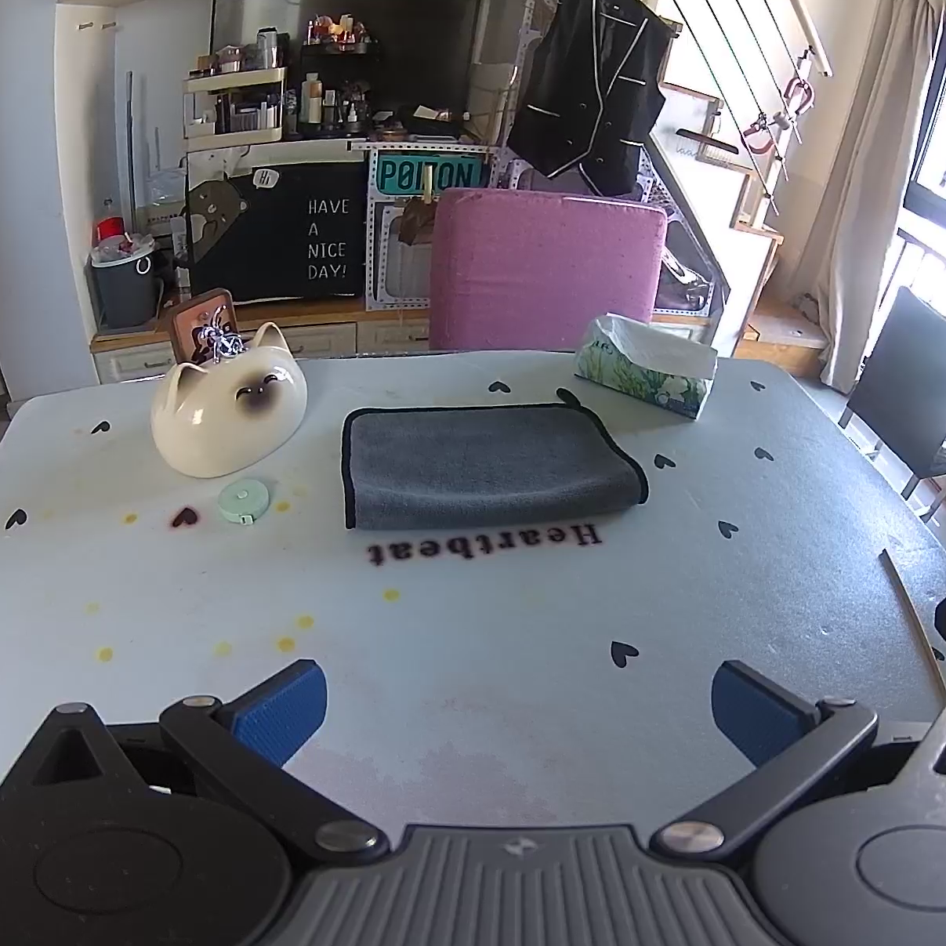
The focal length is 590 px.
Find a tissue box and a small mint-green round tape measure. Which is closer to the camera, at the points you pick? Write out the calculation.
Tissue box: pixel (646, 365), depth ≈ 69.5 cm
Small mint-green round tape measure: pixel (243, 500), depth ≈ 50.6 cm
Depths: 50.6 < 69.5
Closer: small mint-green round tape measure
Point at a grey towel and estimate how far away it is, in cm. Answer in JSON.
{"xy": [486, 466], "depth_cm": 59.1}
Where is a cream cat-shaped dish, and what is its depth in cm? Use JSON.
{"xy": [228, 421], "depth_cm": 50.9}
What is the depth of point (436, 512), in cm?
52.4
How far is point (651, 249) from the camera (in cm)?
173.9
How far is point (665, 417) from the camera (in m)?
0.73
